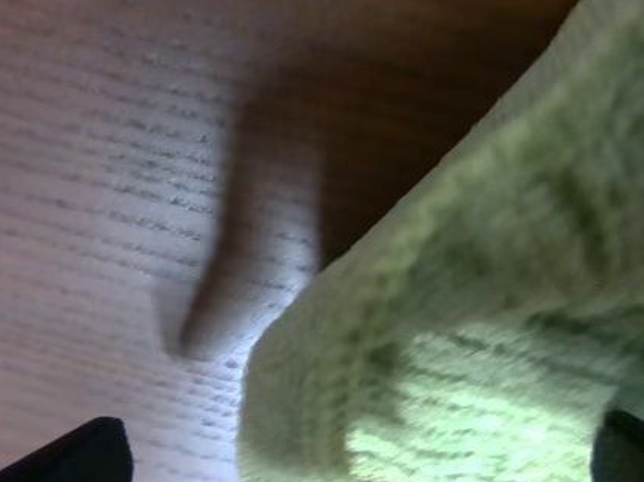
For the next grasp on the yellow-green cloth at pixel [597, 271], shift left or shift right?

right

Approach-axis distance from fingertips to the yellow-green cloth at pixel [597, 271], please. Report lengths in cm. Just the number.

0.6

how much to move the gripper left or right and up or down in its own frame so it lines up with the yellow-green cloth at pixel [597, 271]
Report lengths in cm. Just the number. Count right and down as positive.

4.3, -3.3

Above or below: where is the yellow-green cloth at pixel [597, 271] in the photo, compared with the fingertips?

above

